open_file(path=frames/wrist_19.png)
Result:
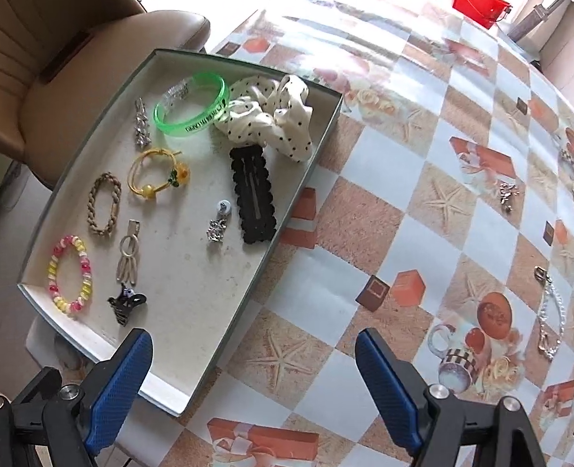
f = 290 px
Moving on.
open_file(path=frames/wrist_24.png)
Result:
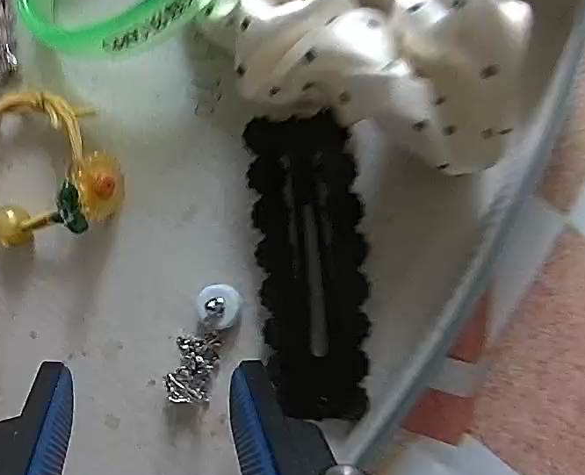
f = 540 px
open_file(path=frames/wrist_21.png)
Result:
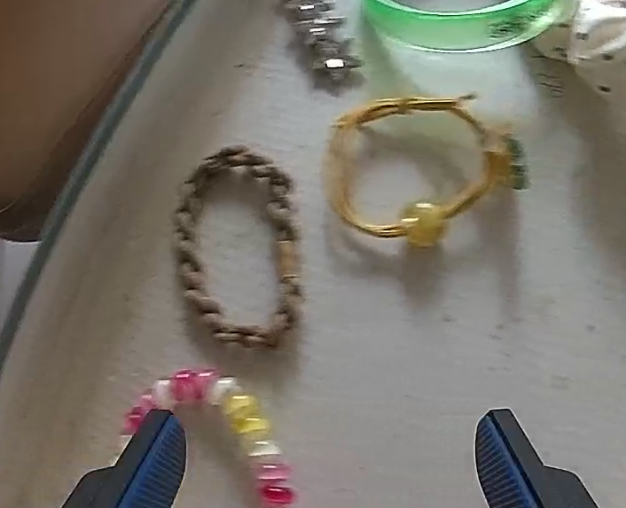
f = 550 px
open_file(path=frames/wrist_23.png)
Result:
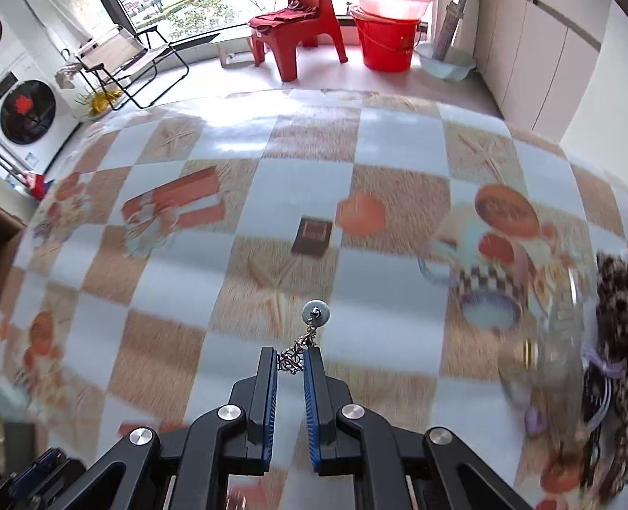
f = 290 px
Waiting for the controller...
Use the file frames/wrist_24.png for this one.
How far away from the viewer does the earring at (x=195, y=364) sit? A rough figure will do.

Depth: 15 centimetres.

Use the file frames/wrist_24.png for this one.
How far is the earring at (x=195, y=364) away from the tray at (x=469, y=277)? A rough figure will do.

About 8 centimetres.

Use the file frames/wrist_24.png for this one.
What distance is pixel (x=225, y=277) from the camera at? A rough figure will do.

Roughly 15 centimetres from the viewpoint.

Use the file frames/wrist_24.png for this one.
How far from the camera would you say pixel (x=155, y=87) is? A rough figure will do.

Roughly 15 centimetres.

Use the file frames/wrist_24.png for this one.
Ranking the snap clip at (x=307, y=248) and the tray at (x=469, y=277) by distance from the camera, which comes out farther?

The snap clip is farther.

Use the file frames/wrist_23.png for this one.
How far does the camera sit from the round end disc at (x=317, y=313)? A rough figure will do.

I'd estimate 13 centimetres.

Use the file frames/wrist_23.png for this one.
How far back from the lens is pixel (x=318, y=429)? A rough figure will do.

6 centimetres from the camera.

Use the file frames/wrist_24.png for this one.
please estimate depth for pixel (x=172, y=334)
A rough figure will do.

The depth is 15 centimetres.

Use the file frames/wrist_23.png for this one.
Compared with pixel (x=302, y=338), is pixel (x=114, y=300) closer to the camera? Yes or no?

No.

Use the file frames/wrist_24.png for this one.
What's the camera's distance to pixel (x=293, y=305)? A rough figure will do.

Looks like 14 centimetres.

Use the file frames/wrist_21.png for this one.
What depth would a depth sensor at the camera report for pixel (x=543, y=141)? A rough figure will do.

Around 16 centimetres.

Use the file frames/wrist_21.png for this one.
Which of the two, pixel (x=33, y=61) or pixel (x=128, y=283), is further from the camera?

Pixel (x=33, y=61).

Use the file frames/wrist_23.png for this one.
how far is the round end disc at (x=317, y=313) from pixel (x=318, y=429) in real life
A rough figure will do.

That's roughly 6 centimetres.

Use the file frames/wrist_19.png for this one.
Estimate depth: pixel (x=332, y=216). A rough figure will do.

It's about 24 centimetres away.

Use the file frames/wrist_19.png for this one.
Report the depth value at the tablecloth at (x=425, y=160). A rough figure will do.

25 centimetres or so.

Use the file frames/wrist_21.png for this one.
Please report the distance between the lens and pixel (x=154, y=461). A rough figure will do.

I'd estimate 10 centimetres.

